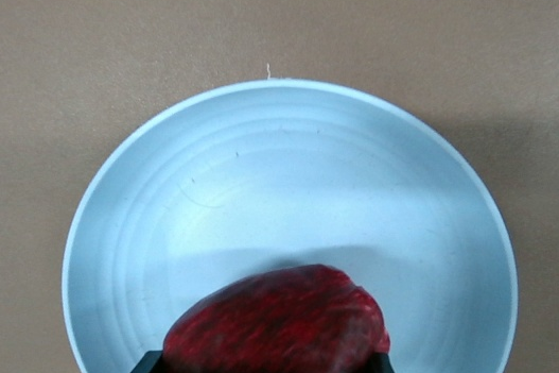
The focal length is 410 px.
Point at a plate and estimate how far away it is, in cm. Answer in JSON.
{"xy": [257, 176], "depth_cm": 18.5}
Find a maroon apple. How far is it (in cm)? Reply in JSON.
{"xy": [265, 357], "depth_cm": 12.6}
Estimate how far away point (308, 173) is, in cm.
18.3
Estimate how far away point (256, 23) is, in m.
0.176
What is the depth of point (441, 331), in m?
0.191
